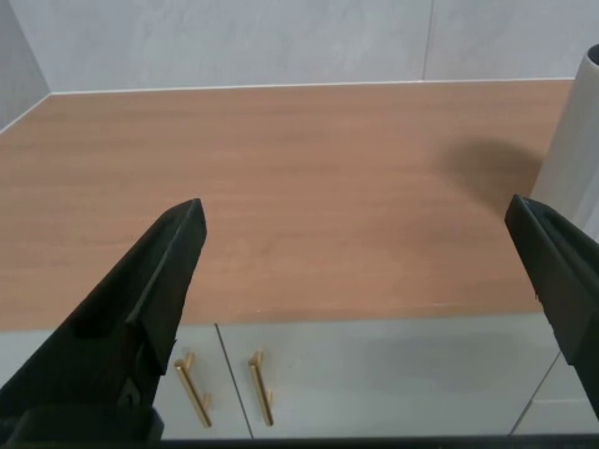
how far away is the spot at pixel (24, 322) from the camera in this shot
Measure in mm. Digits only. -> 417
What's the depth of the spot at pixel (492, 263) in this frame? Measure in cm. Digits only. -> 43.0
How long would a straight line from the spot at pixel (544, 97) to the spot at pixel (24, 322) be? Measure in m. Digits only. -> 0.897
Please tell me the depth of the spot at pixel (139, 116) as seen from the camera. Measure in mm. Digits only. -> 772
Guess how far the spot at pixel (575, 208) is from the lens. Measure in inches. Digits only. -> 14.6
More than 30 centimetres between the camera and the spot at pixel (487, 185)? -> Yes.
